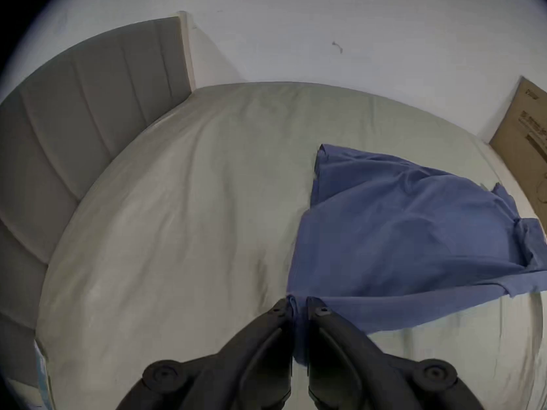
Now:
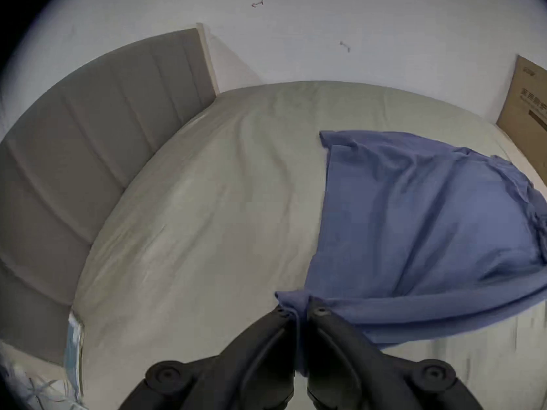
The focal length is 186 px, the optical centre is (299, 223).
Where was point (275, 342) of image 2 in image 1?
on the gripper
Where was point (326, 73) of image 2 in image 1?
[312, 75]
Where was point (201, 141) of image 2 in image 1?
[158, 150]
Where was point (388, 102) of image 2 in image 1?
[379, 112]
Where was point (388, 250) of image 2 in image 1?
hidden
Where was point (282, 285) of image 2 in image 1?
hidden
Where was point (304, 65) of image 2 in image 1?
[289, 65]
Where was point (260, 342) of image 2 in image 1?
on the gripper
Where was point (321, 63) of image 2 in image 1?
[308, 64]
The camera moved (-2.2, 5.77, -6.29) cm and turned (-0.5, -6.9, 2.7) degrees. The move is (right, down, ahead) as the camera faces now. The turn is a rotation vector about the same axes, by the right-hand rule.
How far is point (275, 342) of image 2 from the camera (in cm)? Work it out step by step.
Match in image 1: it moves with the camera, so can't triangulate
Depth by eye ≈ 7.0 cm
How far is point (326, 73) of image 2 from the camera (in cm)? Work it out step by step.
Match in image 1: (312, 75)
Lens distortion: too large to triangulate
Depth by eye ≈ 62.1 cm
